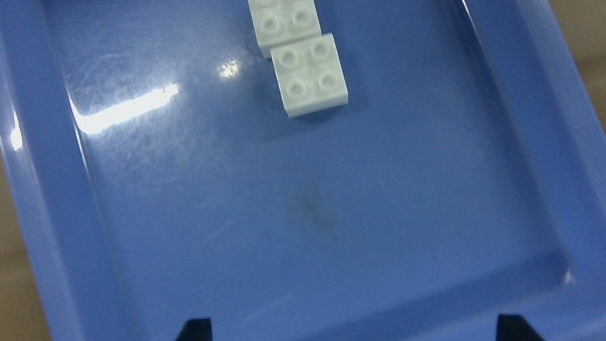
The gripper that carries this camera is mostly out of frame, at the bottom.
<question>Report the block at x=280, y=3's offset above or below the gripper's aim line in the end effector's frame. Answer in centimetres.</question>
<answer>up 13.0 cm</answer>
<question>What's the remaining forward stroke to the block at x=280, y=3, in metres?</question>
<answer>0.085 m</answer>
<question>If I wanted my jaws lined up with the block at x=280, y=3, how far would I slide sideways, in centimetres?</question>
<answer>left 3.1 cm</answer>
